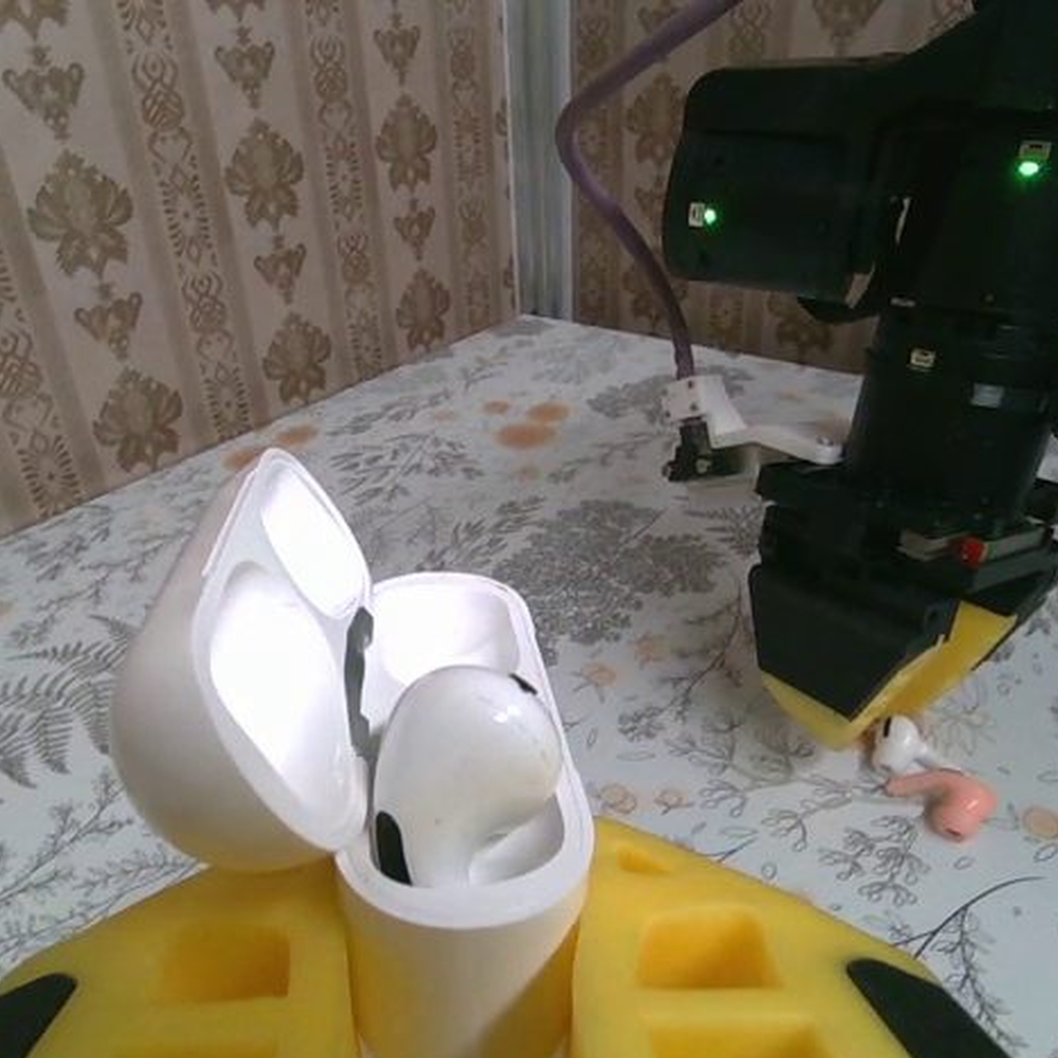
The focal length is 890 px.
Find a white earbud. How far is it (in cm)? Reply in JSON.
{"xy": [467, 764], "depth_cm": 6.7}
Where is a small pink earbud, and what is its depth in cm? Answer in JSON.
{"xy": [961, 803], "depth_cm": 28.7}
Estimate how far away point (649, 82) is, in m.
0.716
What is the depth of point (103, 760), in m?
0.356
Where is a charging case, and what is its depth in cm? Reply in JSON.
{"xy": [270, 662], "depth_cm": 7.1}
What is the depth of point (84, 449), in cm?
59.0
